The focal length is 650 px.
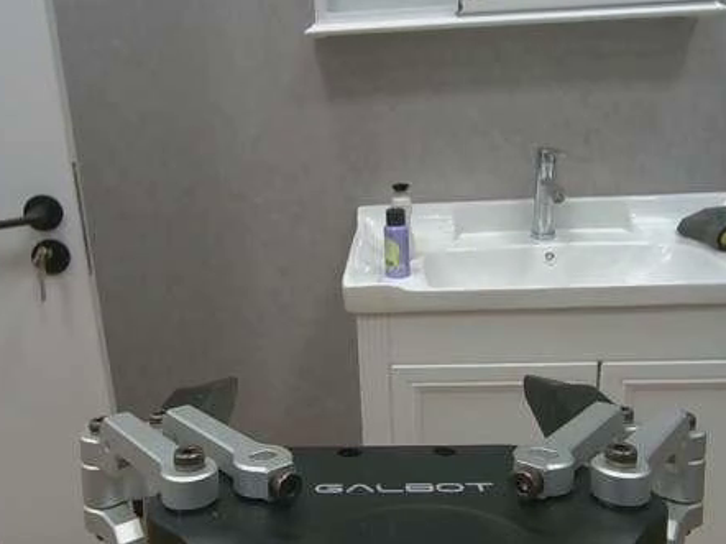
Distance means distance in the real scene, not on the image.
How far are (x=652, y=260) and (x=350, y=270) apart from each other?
63.7 centimetres

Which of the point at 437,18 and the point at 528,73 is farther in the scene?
the point at 528,73

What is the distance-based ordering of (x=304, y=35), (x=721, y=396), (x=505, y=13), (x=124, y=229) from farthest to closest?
1. (x=124, y=229)
2. (x=304, y=35)
3. (x=505, y=13)
4. (x=721, y=396)

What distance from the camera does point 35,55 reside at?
0.84 m

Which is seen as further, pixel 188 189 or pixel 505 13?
pixel 188 189

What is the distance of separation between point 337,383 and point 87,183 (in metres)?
0.74

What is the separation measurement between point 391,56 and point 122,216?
705 mm

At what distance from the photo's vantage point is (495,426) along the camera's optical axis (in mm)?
1082

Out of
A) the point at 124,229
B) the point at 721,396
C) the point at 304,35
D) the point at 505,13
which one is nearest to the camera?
the point at 721,396

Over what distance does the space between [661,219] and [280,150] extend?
826 millimetres

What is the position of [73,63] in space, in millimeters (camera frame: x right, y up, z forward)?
(-616, 443, 1322)

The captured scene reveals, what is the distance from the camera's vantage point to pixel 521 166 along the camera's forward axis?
1.39 m

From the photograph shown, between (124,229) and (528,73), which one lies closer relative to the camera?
(528,73)

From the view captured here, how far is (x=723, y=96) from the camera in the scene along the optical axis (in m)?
1.33

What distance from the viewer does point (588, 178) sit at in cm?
139.3

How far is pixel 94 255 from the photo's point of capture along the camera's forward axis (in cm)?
148.3

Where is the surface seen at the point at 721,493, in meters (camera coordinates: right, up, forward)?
(0.601, -0.371, 1.097)

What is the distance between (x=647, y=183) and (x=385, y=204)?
22.54 inches

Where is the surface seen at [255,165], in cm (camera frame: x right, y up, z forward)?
(-23.9, 23.8, 140.9)

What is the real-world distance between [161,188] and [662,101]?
1100mm

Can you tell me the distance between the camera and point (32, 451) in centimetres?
100.2

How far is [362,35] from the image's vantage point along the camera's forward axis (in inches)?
51.61

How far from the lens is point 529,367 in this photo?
3.382 ft
